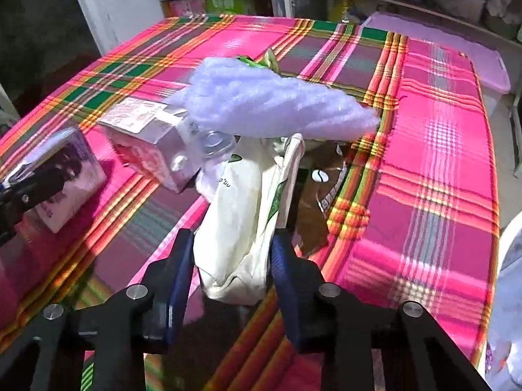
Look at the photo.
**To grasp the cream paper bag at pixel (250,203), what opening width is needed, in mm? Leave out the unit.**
35

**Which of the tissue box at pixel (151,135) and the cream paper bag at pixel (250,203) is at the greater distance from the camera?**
tissue box

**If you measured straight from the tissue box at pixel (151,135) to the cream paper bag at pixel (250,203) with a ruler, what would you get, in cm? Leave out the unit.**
8.7

